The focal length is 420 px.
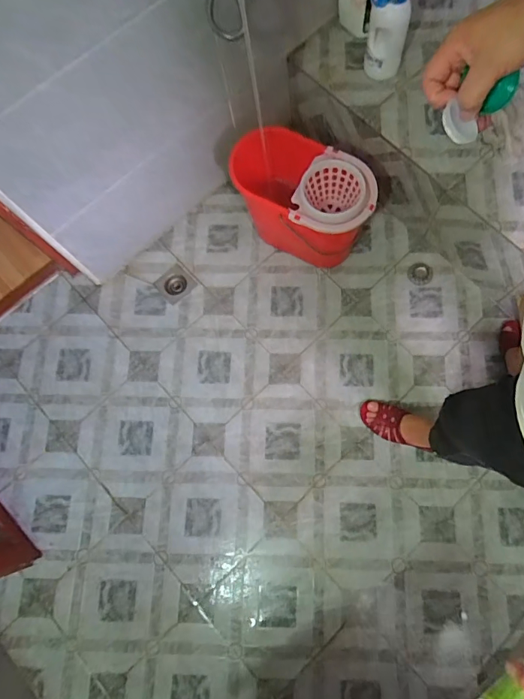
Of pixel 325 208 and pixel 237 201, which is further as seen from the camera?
pixel 237 201

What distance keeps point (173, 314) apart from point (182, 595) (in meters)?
0.761

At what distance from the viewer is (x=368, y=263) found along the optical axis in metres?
1.271

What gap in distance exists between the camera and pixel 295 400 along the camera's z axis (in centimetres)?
117.8

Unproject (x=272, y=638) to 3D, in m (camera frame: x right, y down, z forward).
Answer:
(0.028, 0.715, 1.018)

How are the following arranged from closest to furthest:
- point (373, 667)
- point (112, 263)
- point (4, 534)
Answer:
point (373, 667)
point (4, 534)
point (112, 263)

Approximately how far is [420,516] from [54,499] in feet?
3.194

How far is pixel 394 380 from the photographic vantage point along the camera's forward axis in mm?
1164

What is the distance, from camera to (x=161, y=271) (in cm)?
131.3

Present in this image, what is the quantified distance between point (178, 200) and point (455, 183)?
0.774 meters

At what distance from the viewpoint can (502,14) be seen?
0.342 metres

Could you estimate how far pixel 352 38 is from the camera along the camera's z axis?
1.141 m

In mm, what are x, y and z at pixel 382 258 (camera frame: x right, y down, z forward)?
(368, -274, 1268)

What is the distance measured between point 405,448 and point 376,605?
0.396m

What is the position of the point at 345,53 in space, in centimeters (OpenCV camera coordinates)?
(22.4, -78.0, 113.3)

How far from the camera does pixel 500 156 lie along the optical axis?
100.9cm

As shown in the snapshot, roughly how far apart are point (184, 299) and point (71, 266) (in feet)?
1.069

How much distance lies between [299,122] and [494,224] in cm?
69.3

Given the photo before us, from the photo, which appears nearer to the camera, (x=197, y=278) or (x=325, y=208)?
(x=325, y=208)

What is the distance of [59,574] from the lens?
109.9 cm

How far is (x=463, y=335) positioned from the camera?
3.847 feet

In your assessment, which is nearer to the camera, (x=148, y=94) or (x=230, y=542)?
(x=148, y=94)

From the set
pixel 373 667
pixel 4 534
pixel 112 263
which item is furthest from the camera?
pixel 112 263
